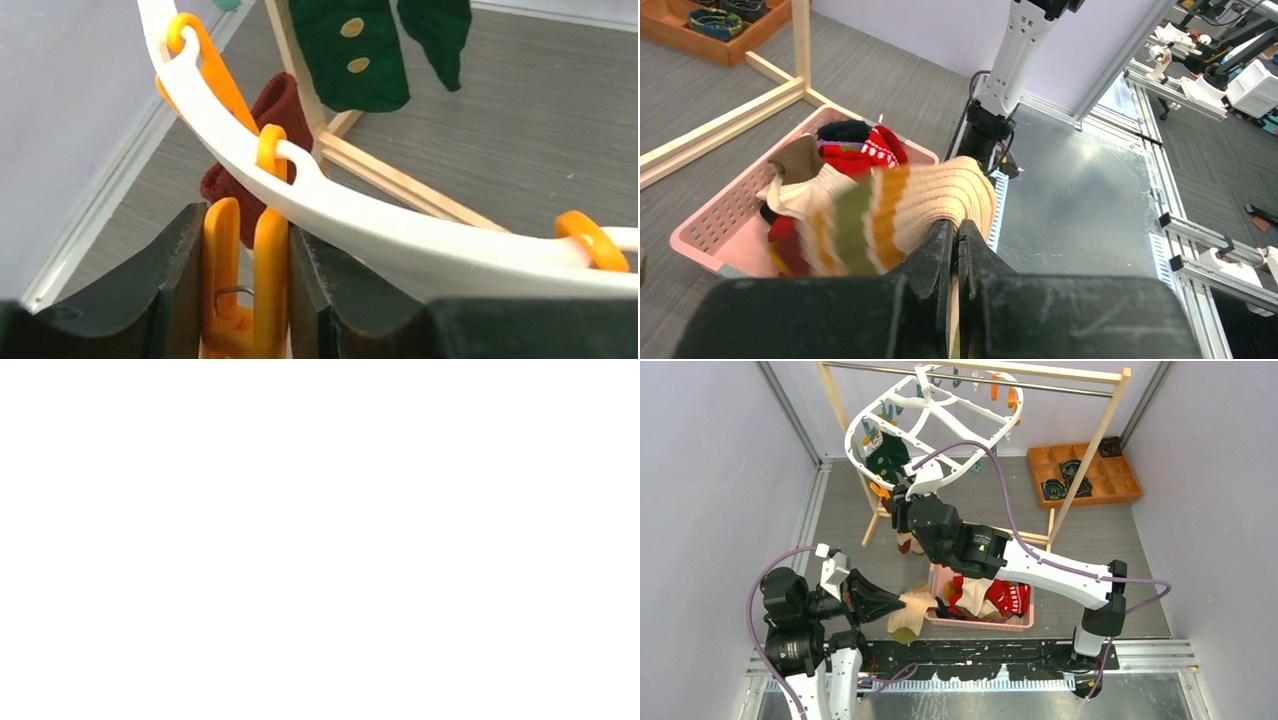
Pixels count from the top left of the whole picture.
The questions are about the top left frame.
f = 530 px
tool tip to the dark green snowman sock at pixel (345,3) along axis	268 millimeters
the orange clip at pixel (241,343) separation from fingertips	37 millimeters
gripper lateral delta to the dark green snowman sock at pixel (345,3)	right: 75 millimeters
